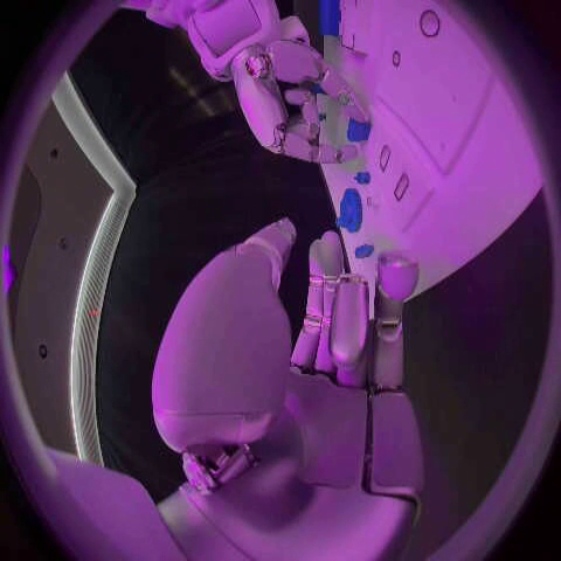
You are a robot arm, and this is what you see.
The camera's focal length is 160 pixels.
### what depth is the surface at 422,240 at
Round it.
I'd estimate 0.11 metres.

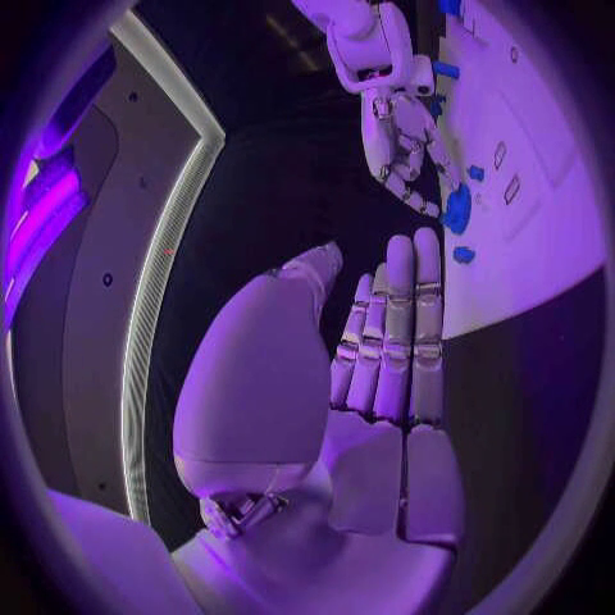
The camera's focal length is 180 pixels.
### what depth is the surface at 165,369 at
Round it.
I'd estimate 0.87 metres.

